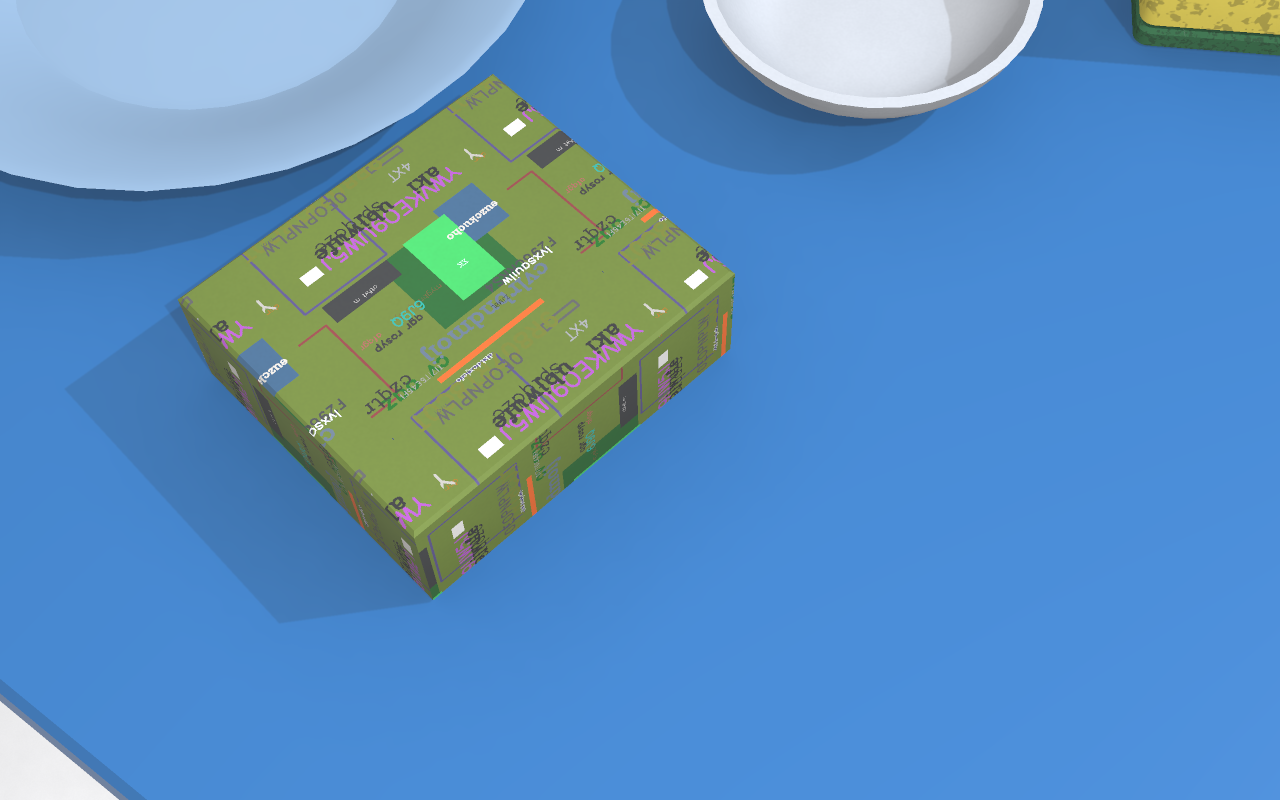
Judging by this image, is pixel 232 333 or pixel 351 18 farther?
pixel 351 18

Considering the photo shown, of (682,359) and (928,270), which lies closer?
(682,359)

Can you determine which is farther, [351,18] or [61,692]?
[351,18]

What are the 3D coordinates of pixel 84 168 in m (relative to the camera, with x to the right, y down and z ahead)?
(-0.122, -0.051, 0.364)

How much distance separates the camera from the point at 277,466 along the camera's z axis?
349 mm

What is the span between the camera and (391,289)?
335 millimetres

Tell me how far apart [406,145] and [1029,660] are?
16.6 centimetres

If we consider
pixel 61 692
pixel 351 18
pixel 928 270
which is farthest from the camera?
pixel 351 18

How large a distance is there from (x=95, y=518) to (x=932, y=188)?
0.198 metres

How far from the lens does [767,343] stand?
1.190 feet

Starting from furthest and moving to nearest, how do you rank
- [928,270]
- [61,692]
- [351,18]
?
1. [351,18]
2. [928,270]
3. [61,692]

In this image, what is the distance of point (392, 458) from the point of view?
315 millimetres

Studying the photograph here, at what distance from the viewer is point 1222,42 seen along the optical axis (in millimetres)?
399

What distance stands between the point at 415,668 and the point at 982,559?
0.116m

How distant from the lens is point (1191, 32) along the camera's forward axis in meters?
0.398

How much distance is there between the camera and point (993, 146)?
1.277ft

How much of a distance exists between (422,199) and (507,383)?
49 mm

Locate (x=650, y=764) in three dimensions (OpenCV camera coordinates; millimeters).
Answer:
(2, 69, 316)

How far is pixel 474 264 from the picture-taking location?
1.108ft

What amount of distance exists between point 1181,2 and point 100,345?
0.852ft

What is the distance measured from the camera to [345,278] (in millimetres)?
336

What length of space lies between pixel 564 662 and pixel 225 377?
0.095m

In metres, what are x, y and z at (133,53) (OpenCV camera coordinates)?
(-0.123, -0.084, 0.402)
